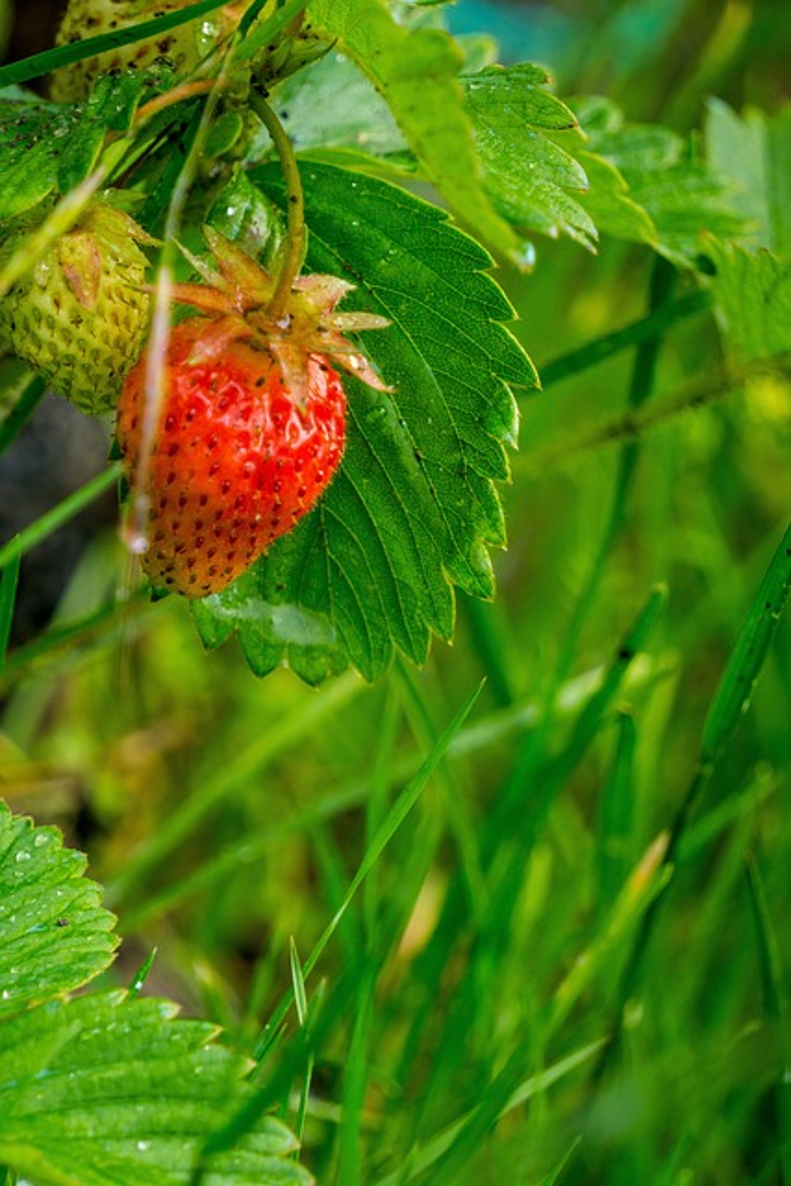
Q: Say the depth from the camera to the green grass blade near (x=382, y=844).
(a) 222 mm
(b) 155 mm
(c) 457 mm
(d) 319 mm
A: a
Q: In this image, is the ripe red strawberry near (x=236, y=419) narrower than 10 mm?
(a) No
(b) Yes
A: a
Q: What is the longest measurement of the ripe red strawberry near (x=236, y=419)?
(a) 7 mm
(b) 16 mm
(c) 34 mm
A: c
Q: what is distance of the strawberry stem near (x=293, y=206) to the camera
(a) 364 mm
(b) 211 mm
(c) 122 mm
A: b
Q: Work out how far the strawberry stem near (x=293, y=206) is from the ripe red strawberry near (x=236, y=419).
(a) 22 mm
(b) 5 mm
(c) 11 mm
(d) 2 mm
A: a
